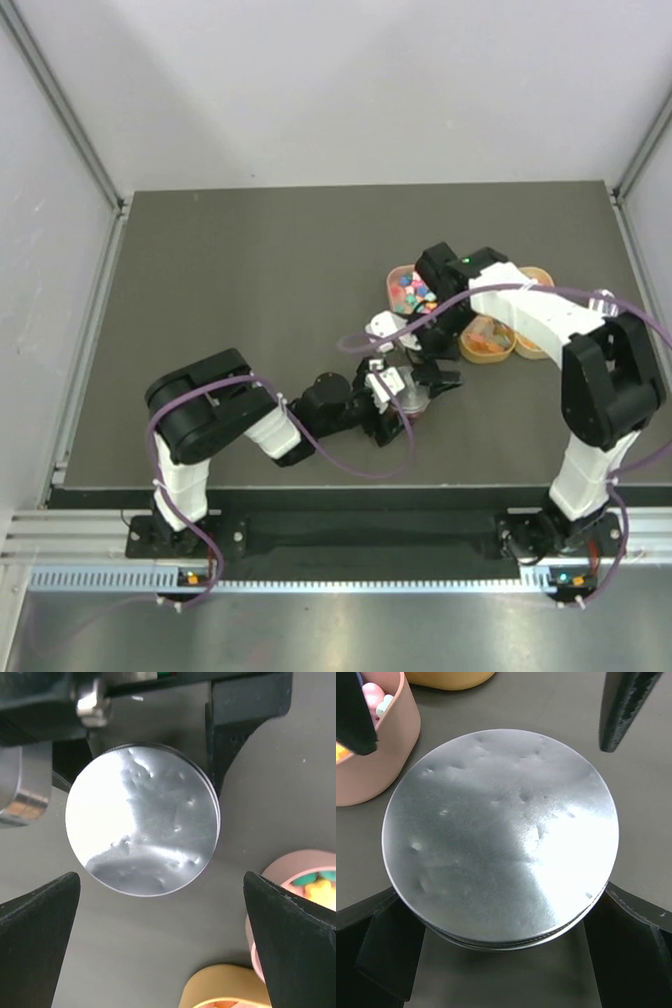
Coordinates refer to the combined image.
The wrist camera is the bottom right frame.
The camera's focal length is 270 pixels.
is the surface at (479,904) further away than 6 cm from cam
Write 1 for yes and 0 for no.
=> 1
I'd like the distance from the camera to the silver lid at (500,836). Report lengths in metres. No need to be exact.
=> Depth: 0.09 m.
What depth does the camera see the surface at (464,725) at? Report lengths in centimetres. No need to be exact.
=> The camera is 20 cm from the surface at (464,725).
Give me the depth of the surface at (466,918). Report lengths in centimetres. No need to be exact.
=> Approximately 8 cm.
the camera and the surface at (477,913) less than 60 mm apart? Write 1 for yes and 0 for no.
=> 0
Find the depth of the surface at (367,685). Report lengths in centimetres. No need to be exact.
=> About 19 cm from the camera.
